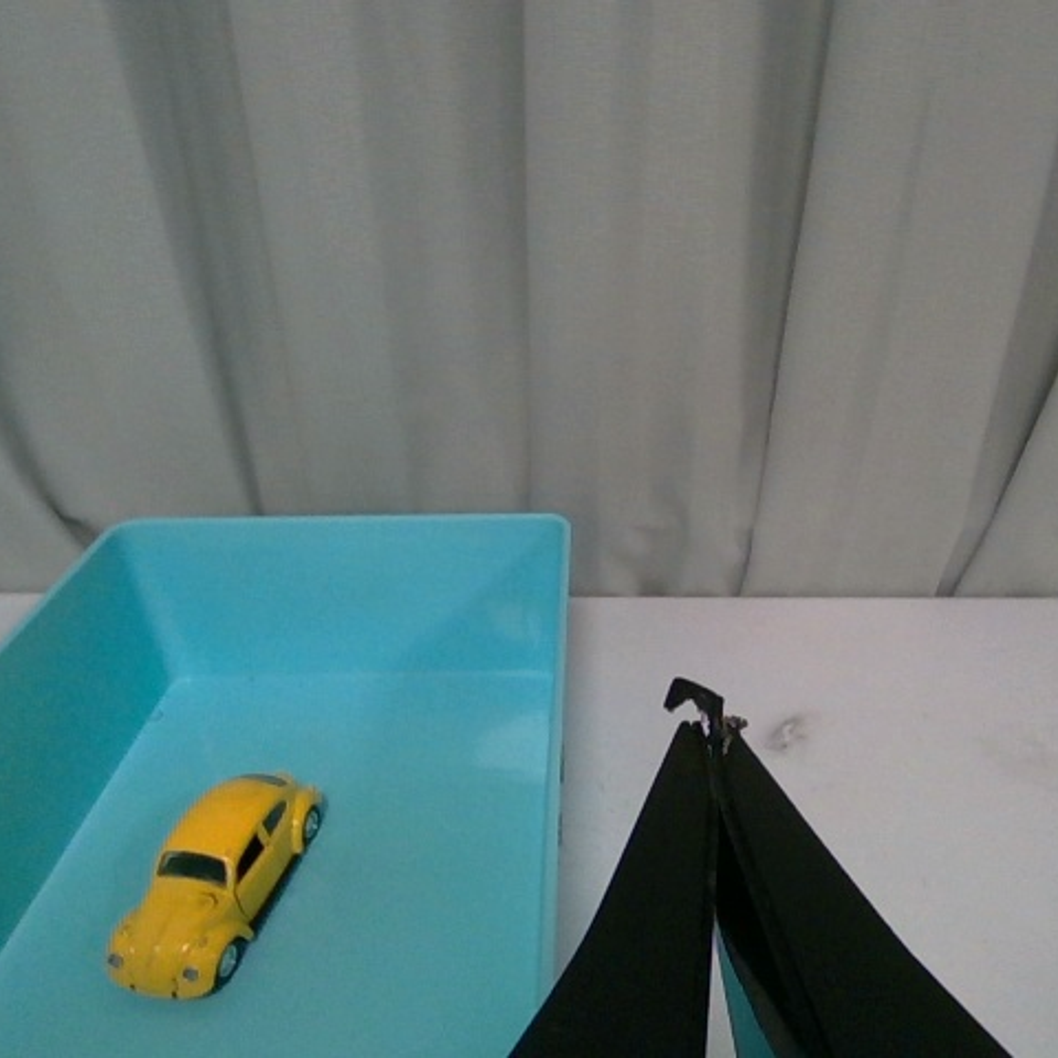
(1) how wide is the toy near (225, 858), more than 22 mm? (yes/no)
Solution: yes
